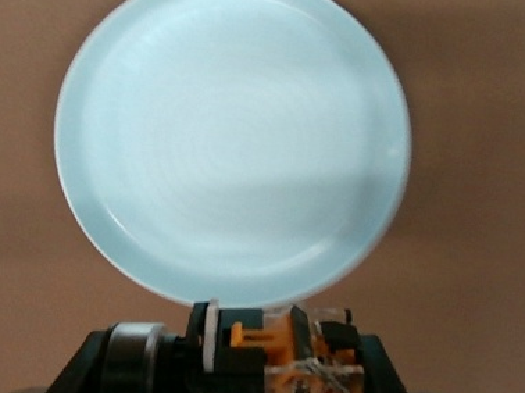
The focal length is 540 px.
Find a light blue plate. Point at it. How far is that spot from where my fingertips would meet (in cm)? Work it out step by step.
Where the fingertips would meet: pixel (234, 373), depth ≈ 16.4 cm
Light blue plate: pixel (234, 136), depth ≈ 29.7 cm
Ahead = object depth - fingertip depth = 29.7 - 16.4 = 13.3 cm
Right of the fingertips ≈ -0.9 cm
Down from the fingertips ≈ -8.0 cm
Distance = √(ahead² + right² + down²) = √(13.3² + (-0.9)² + (-8.0)²) = 15.5 cm
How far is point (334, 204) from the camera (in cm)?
30.9
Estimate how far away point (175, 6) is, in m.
0.272
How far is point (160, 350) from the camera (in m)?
0.133
